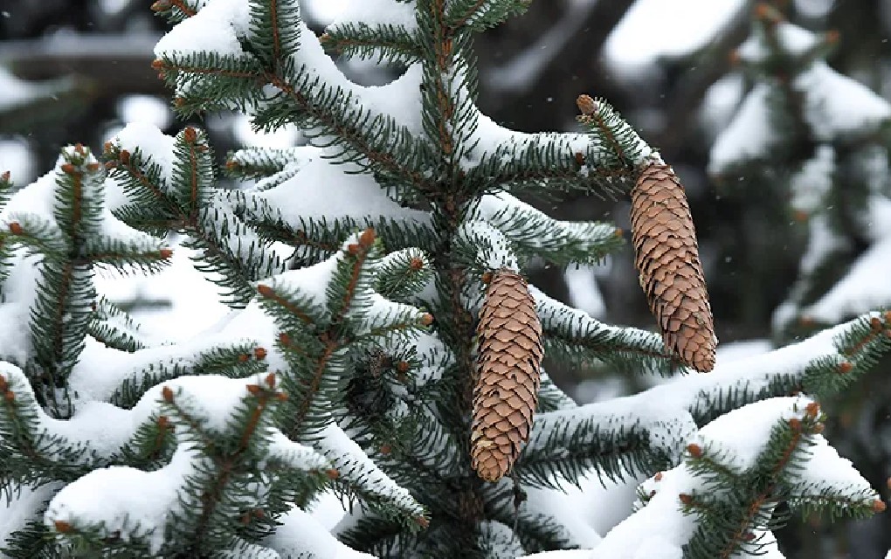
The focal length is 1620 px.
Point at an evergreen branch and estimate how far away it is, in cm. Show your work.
Location: (549, 168)
Opposite edges: (468, 169), (635, 175)
Size in the image = √((635 - 468)² + (175 - 169)²) = 167 px
Physical size ≈ 10.9 cm
Depth = focal length × physical size / size in the image = 1620 × 10.9 / 167 = 105.7 cm
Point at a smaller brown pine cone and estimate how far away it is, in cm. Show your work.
Location: (504, 375)
Opposite edges: (495, 479), (515, 272)
Size in the image = √((515 - 495)² + (479 - 272)²) = 208 px
Physical size ≈ 11.9 cm
Depth = focal length × physical size / size in the image = 1620 × 11.9 / 208 = 92.7 cm
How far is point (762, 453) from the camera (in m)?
0.818
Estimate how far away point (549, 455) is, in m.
1.119
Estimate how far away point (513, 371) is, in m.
0.924
